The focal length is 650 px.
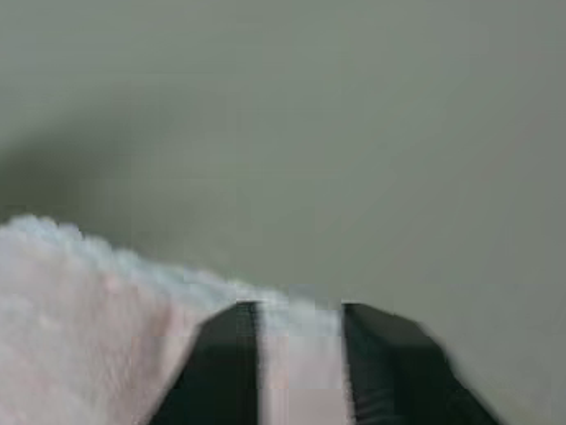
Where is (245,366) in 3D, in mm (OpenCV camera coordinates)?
(-5, 19, 77)

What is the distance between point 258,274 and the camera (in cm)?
21.4

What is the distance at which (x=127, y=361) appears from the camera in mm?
173

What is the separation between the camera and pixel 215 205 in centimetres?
24.5

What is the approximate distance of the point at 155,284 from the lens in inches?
7.39

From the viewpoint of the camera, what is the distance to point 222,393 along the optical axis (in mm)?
72

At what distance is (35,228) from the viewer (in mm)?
222

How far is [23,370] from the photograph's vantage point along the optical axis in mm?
174

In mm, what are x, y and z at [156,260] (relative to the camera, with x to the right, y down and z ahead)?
(-43, 16, 221)

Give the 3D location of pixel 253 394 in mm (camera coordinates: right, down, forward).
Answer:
(-3, 20, 72)

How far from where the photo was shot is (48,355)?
6.96 inches

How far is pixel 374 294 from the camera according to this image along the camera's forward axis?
0.21m
